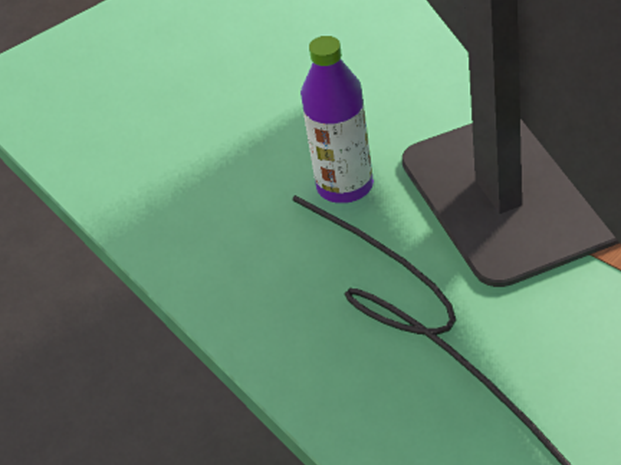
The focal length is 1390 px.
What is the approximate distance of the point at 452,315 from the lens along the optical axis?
4.219ft

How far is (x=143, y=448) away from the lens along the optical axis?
6.561 feet

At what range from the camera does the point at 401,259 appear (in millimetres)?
1343

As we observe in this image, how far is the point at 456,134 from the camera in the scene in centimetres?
145.1

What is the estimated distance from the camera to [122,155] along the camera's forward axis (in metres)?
1.510

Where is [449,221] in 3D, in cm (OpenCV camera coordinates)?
(13.6, -1.0, 136.2)

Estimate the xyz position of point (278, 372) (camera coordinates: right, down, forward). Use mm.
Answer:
(-29, 127, 1273)

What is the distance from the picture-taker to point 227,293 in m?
1.349

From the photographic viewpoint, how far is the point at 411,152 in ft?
4.720

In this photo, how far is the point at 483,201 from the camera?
1.376m

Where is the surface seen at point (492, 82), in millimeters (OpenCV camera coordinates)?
(164, -135, 1248)

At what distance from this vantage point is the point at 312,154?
1.390 m
